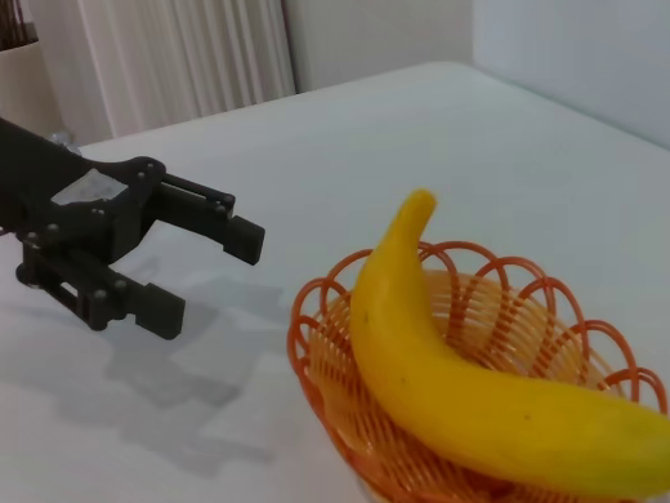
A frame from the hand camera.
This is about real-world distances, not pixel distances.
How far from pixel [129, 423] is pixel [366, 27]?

Straight line: 102.7 centimeters.

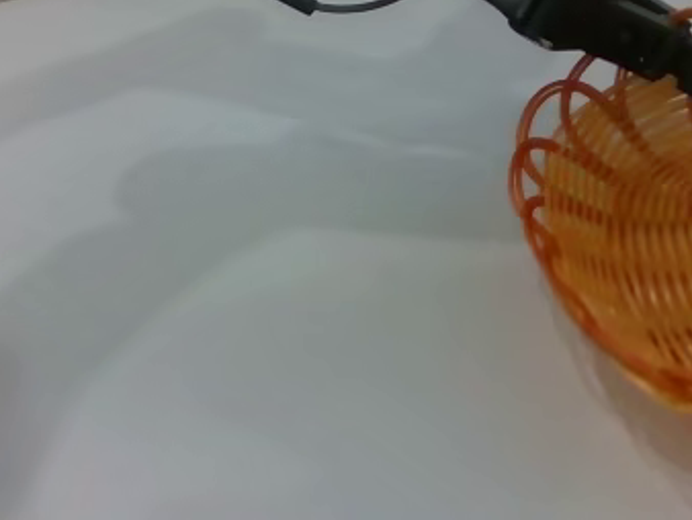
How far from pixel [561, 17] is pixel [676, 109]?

Straight line: 6.4 centimeters.

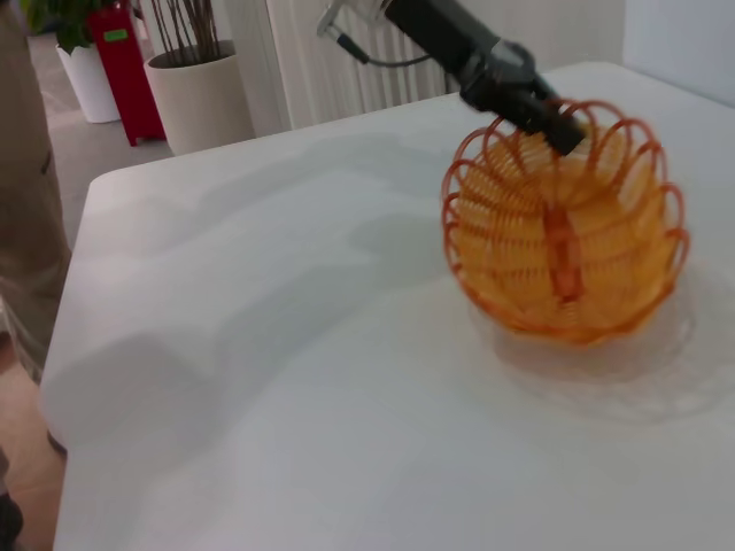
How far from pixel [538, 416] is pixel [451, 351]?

Straight line: 7.1 centimeters.

